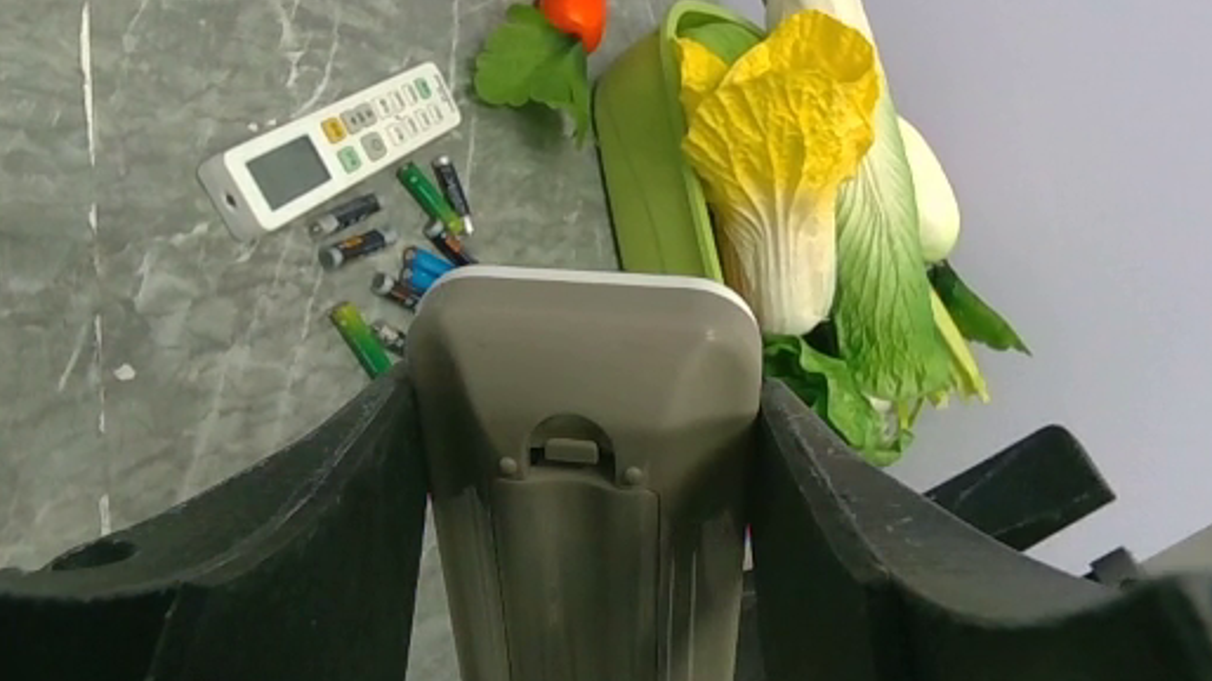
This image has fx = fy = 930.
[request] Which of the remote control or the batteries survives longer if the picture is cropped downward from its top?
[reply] the remote control
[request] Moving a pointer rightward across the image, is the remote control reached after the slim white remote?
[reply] yes
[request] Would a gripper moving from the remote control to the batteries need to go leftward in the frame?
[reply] yes
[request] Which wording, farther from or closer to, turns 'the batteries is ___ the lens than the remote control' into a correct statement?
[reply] farther from
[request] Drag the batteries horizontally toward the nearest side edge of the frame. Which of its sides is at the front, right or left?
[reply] left
